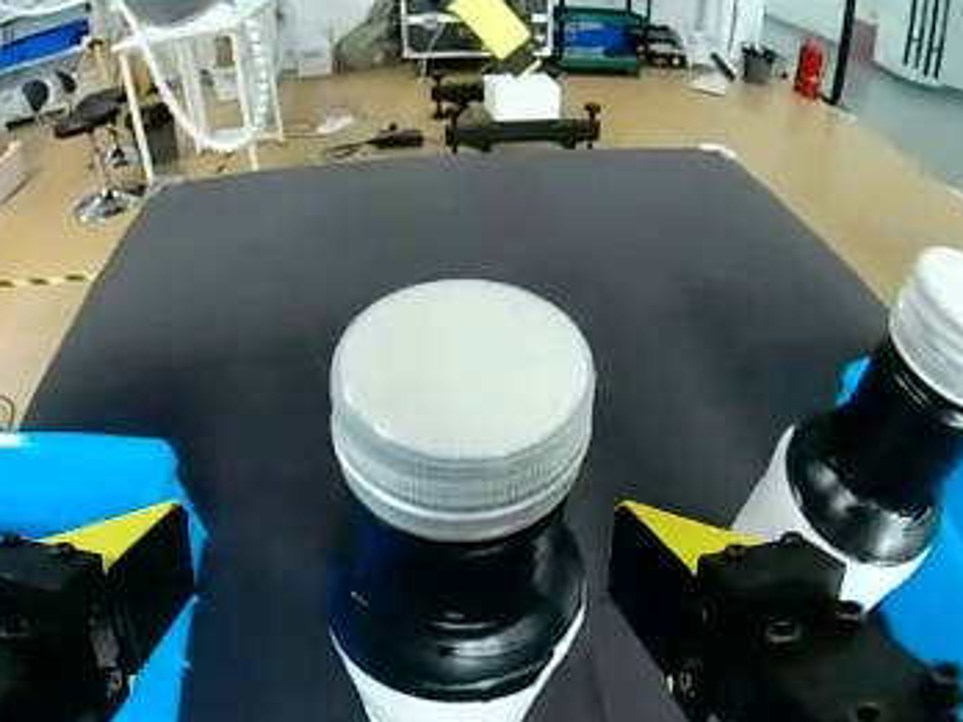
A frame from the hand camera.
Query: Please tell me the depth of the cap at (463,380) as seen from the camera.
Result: about 8.1 cm
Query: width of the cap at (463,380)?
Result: about 3.6 cm
